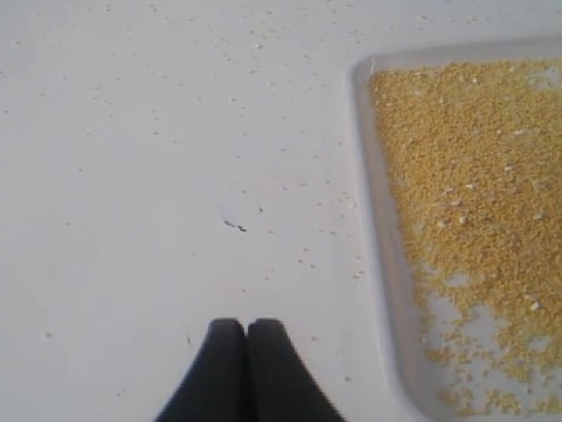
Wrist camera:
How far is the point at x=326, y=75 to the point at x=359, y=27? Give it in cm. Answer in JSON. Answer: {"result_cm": 6.4}
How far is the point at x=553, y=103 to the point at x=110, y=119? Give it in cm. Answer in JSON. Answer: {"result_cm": 26.2}
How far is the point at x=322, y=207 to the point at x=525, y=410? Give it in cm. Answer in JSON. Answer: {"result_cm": 13.2}
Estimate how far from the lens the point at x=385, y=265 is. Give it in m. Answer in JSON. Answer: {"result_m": 0.303}
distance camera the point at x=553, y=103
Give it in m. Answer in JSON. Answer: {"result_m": 0.373}
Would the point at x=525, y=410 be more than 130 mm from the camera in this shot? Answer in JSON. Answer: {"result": true}
